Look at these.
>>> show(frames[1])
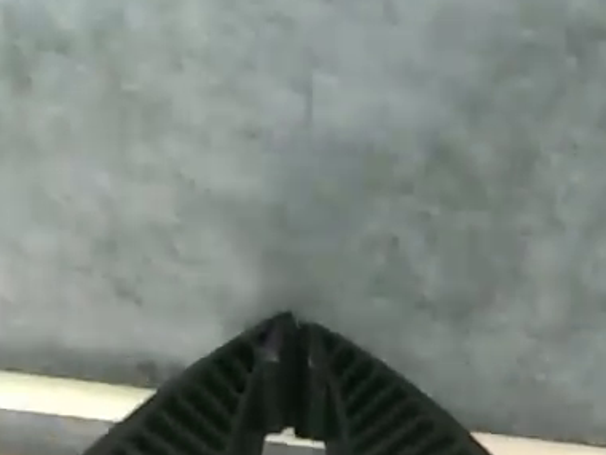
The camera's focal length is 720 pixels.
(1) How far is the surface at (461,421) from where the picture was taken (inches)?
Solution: 4.6 in.
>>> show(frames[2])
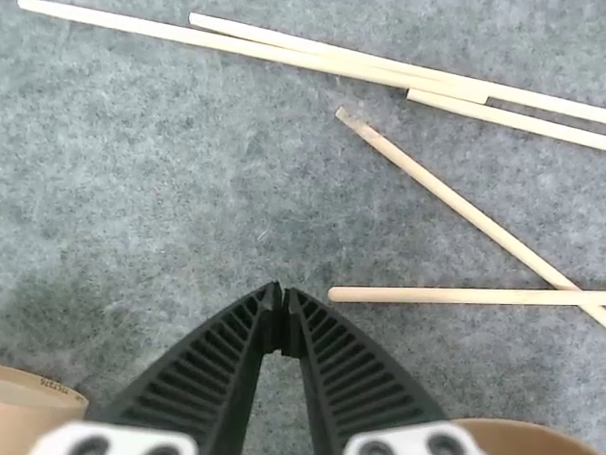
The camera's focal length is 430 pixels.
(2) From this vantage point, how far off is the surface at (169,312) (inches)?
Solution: 6.5 in.
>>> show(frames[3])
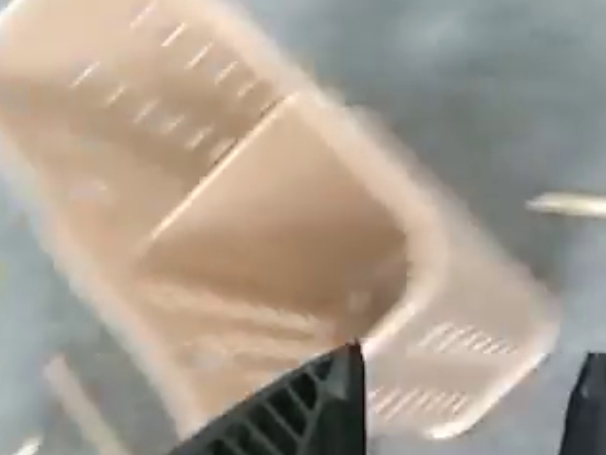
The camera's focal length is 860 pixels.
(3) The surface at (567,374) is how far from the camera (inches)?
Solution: 12.6 in.
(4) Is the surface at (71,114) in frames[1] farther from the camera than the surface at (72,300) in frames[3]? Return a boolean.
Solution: False
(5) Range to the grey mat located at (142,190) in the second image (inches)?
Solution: 6.8 in.
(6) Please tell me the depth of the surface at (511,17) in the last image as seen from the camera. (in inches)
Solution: 14.2 in.
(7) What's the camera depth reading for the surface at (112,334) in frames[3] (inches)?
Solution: 17.4 in.
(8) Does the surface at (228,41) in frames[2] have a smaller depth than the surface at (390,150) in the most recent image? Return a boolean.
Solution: True
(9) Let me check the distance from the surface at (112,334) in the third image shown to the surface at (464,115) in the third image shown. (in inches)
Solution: 8.1 in.
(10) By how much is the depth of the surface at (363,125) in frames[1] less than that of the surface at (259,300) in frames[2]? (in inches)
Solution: 1.0 in.
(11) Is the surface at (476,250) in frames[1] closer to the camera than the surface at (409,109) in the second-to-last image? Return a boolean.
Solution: True
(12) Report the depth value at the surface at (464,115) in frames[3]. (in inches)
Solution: 14.3 in.
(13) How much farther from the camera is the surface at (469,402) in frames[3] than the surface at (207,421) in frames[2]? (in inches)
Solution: 9.3 in.
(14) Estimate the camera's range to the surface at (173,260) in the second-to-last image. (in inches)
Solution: 6.6 in.
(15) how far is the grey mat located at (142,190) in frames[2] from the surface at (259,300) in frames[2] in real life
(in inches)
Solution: 3.0 in.
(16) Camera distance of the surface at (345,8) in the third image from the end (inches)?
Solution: 3.8 in.
